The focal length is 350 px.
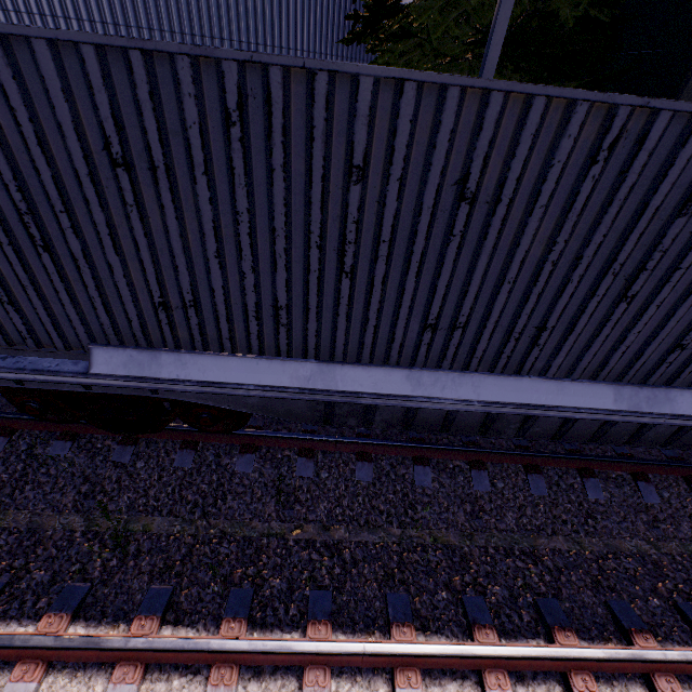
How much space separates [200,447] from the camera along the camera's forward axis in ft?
15.0

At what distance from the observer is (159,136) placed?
236 cm

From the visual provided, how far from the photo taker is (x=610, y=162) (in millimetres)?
2455

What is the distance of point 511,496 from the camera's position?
14.7 feet

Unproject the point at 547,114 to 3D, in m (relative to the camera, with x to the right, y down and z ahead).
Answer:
(1.33, -1.53, 2.28)

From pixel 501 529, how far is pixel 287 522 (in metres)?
2.58

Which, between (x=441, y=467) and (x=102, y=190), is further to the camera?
(x=441, y=467)

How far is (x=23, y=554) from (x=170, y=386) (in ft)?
7.50

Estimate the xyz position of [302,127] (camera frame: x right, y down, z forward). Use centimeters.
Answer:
(-30, -148, 234)

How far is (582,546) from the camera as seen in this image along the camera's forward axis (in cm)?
417

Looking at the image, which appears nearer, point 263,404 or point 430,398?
point 430,398

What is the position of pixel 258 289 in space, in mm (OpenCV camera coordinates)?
(-778, -507, 3092)

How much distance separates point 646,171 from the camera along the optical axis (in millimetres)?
2486

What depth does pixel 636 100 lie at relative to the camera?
220cm

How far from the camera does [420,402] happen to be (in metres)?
3.65

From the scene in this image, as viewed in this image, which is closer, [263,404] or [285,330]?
[285,330]

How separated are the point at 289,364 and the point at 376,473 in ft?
6.70

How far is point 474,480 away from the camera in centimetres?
457

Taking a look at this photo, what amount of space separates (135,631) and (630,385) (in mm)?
5313

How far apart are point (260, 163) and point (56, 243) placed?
6.15 feet

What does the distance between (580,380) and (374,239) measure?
271 cm

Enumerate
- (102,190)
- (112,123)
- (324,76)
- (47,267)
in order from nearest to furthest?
(324,76) → (112,123) → (102,190) → (47,267)

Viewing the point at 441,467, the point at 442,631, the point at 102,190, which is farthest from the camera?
the point at 441,467
